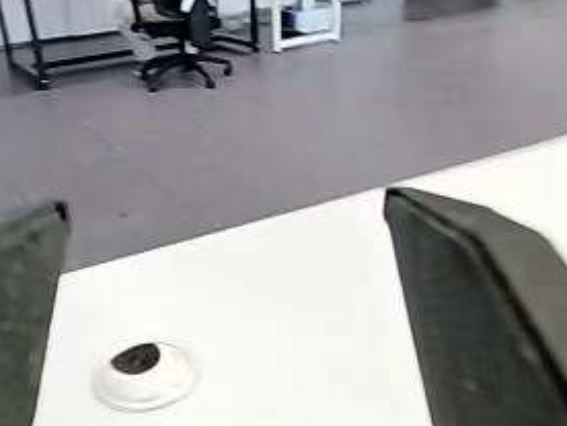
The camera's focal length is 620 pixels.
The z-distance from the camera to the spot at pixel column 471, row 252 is 74 millimetres.
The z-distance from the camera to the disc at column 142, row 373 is 367 millimetres.
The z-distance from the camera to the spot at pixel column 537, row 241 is 75 millimetres.
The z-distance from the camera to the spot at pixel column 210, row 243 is 501 millimetres.
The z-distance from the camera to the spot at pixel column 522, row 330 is 66 millimetres.
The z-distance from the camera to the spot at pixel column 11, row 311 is 74 millimetres.
